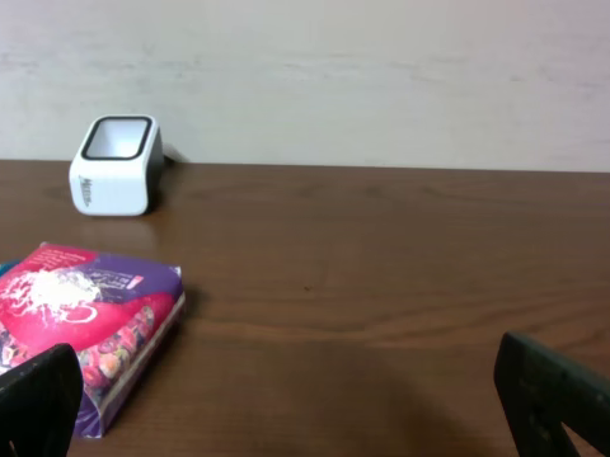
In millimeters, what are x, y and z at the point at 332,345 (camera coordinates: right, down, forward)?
(21, 91, 322)

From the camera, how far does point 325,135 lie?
0.597 m

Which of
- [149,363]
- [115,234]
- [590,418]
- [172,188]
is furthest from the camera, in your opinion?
[172,188]

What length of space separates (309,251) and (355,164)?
23.8cm

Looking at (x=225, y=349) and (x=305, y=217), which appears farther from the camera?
(x=305, y=217)

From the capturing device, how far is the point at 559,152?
0.615 metres

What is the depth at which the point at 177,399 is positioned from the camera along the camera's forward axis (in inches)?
10.80

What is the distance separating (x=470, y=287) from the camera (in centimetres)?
38.9

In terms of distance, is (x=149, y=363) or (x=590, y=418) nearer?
(x=590, y=418)

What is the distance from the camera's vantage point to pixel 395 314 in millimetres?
355

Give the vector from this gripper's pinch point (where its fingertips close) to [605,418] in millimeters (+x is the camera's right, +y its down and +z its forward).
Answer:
(54, -4, -26)

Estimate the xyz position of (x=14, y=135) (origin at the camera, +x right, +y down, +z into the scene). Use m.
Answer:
(-0.438, -0.141, 0.590)

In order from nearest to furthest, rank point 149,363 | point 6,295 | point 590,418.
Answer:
point 590,418
point 6,295
point 149,363

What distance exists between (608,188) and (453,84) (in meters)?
0.259

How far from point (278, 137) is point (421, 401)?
41.8cm

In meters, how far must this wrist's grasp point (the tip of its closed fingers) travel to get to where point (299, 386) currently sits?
0.208

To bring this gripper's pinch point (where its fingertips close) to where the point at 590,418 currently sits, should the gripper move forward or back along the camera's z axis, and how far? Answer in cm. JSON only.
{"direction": "back", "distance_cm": 2.3}

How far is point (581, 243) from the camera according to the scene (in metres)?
0.462

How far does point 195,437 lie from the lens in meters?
0.252

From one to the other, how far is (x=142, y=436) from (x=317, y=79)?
0.466 metres

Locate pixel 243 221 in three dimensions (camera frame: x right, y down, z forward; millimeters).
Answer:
(-72, -8, 476)

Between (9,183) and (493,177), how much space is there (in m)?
0.680

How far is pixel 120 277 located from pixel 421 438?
0.229 m

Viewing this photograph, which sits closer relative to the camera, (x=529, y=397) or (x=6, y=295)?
(x=529, y=397)

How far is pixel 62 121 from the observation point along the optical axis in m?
0.579

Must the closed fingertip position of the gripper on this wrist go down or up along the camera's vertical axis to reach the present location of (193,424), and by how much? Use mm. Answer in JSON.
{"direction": "down", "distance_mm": 91}

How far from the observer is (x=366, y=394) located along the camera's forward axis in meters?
0.286
